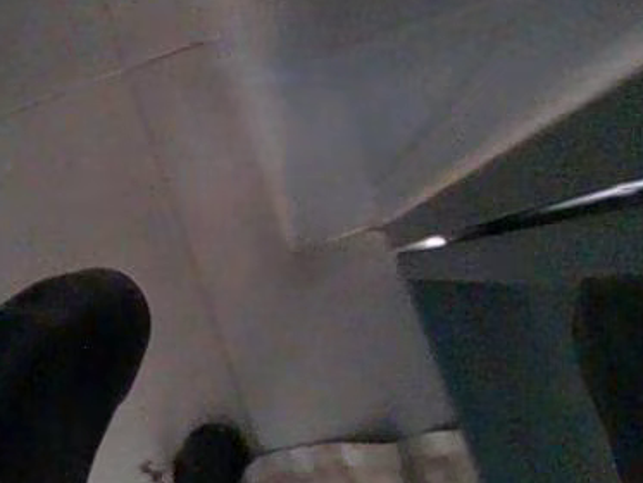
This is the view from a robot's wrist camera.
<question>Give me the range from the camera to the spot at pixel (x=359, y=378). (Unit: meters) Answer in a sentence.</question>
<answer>Along the camera's viewing axis, the spot at pixel (x=359, y=378) is 0.660 meters out.</answer>
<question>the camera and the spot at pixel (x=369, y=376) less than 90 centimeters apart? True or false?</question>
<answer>true</answer>
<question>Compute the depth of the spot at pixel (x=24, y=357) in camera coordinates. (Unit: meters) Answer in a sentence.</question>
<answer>The range from the camera to the spot at pixel (x=24, y=357) is 0.070 meters.</answer>
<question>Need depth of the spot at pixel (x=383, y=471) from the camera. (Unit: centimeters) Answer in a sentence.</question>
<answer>The range from the camera to the spot at pixel (x=383, y=471) is 66.7 centimeters.</answer>
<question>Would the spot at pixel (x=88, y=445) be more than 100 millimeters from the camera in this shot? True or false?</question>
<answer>false</answer>
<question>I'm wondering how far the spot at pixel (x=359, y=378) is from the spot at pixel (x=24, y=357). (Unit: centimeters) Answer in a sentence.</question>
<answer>The distance from the spot at pixel (x=24, y=357) to the spot at pixel (x=359, y=378) is 60.5 centimeters.</answer>
